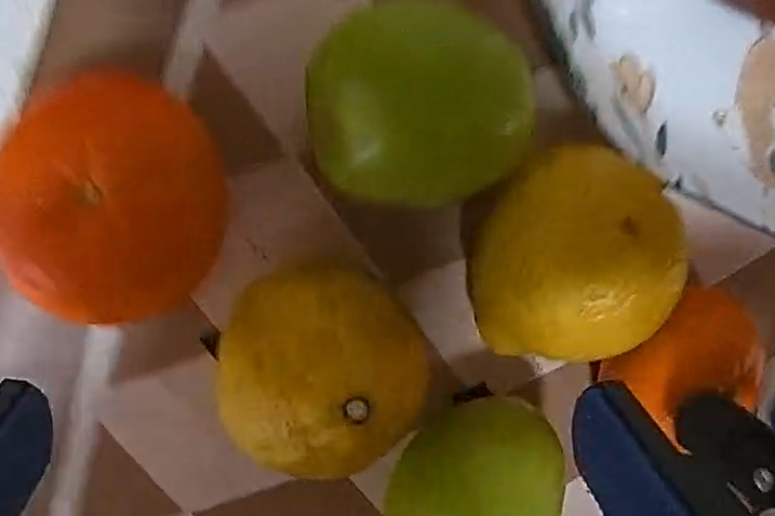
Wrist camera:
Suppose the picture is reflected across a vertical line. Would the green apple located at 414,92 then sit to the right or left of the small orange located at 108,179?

left

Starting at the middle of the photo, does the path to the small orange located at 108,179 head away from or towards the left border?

towards

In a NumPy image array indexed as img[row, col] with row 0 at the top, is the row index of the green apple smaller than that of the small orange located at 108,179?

yes

